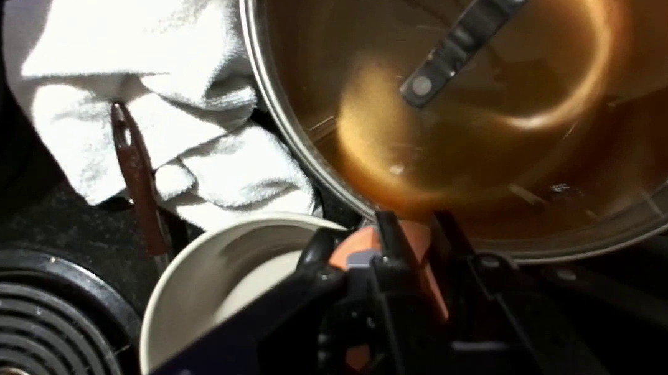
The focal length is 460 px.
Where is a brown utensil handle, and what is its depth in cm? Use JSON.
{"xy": [131, 148], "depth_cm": 28.6}
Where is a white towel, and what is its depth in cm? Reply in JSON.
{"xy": [122, 34], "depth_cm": 25.5}
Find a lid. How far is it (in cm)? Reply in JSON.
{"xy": [573, 118], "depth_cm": 27.9}
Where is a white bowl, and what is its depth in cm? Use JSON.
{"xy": [239, 258], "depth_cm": 30.4}
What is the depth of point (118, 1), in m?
0.259
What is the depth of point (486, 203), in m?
0.283
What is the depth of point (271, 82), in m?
0.224
